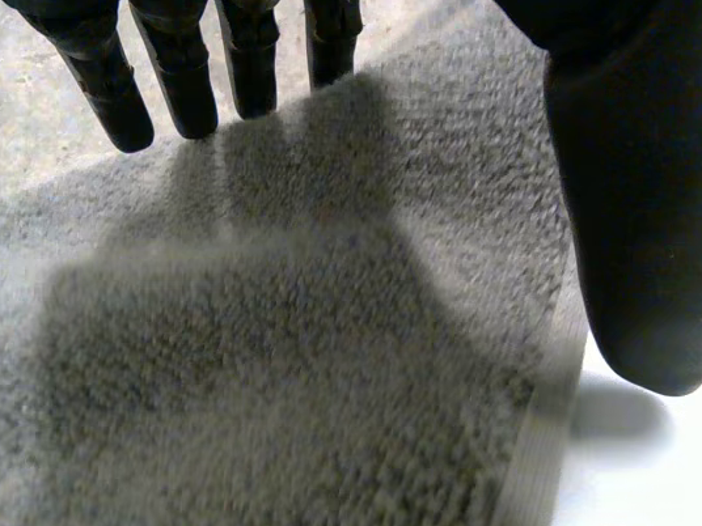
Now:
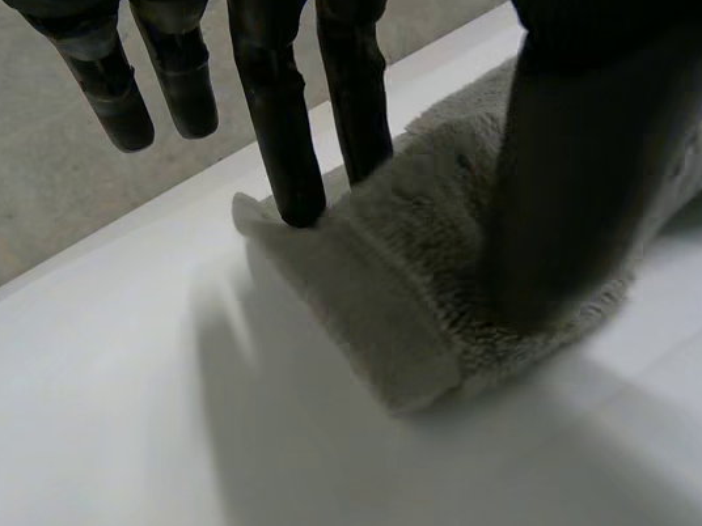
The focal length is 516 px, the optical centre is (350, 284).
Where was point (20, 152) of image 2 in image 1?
out of view
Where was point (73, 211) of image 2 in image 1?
out of view
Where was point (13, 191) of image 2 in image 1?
out of view
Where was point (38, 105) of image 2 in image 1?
out of view
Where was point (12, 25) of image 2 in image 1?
out of view
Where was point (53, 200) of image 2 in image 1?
out of view
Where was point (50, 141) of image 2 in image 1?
out of view
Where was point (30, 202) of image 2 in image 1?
out of view
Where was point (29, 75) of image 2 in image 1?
out of view
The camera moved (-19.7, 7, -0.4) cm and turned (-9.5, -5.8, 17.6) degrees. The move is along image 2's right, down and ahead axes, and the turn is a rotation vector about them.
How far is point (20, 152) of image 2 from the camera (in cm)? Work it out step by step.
Same point in image 1: out of view, so can't triangulate
Depth by eye: about 52.3 cm
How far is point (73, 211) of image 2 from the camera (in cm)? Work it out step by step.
Same point in image 1: out of view, so can't triangulate
Depth by eye: about 55.9 cm
